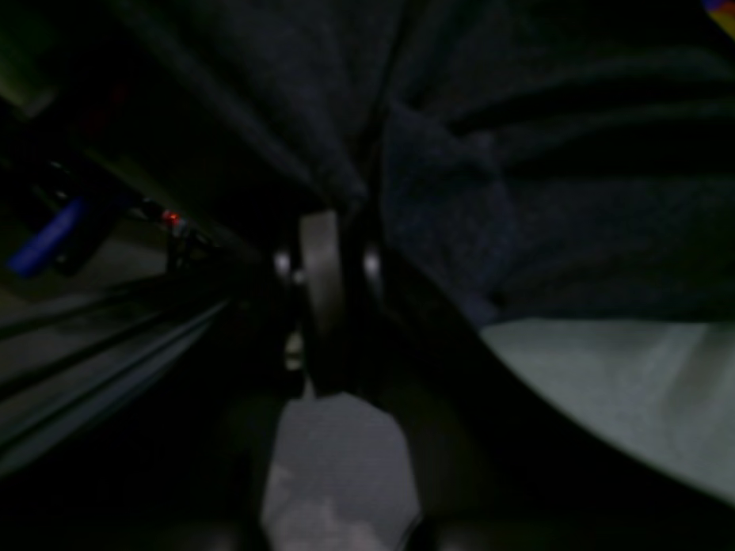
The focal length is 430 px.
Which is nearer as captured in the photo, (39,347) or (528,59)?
(528,59)

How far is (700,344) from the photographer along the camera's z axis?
183 millimetres

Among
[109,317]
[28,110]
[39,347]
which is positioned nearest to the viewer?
[28,110]

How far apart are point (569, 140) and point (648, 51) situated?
4.1cm

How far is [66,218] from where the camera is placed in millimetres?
187

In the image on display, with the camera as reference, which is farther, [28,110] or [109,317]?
[109,317]

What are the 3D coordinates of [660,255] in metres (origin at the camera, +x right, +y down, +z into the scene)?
(0.109, -0.007, 0.168)

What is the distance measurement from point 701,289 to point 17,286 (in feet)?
3.870

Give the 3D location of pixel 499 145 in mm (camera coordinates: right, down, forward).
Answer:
(48, -48, 164)

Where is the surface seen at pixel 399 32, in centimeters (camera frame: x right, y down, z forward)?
(1.1, -8.5, 15.2)

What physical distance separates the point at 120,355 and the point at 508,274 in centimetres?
20.8

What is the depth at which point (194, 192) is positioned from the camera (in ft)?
0.531

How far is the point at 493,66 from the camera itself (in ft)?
0.528

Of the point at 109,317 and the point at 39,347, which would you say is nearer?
the point at 39,347

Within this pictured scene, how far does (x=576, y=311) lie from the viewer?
0.556 ft

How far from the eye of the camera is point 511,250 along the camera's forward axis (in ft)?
0.541

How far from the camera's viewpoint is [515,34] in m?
0.161

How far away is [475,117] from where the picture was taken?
160mm

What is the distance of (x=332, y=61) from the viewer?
0.151 metres

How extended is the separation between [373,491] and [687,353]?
874 mm

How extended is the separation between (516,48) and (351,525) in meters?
1.013

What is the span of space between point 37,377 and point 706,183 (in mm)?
286

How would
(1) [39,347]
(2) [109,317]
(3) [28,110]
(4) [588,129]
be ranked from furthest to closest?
(2) [109,317] → (1) [39,347] → (4) [588,129] → (3) [28,110]
